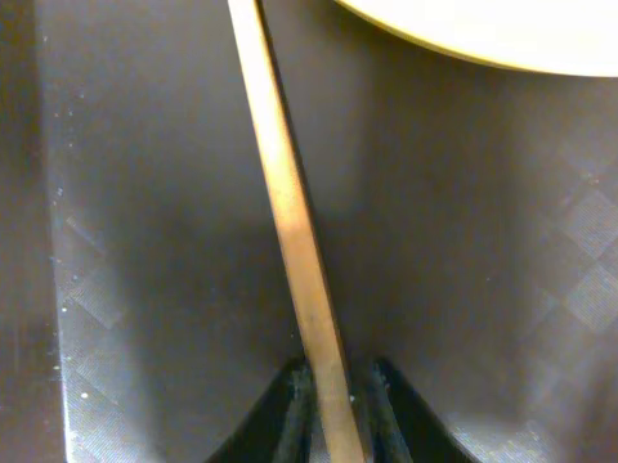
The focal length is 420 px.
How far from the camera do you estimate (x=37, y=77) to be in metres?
0.100

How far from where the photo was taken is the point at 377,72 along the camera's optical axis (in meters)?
0.095

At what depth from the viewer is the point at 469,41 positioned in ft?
0.262

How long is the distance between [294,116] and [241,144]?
0.045ft

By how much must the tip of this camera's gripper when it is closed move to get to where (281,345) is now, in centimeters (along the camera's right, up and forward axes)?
(-1.1, 0.7, 0.2)

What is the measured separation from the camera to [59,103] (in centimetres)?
10.0

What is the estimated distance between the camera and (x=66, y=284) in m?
0.100

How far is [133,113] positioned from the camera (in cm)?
9.9

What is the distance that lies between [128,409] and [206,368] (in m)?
0.021

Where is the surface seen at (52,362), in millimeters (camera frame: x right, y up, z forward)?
(-59, -30, 100)

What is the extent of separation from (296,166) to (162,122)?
3.3 centimetres

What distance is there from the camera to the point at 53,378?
0.326 feet

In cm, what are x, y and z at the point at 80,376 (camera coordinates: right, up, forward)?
(-5.3, -3.4, 10.0)

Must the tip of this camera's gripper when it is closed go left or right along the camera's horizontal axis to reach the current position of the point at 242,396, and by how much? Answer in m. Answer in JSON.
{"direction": "left", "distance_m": 0.020}

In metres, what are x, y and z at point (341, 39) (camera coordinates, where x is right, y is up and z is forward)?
(0.008, 0.044, 0.095)

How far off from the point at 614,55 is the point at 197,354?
0.355ft

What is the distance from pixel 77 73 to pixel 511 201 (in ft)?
0.342

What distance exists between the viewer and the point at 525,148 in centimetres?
9.2

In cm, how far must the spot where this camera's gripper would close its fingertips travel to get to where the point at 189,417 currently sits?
3.4

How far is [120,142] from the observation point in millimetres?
99

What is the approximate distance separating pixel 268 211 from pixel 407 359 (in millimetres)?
47
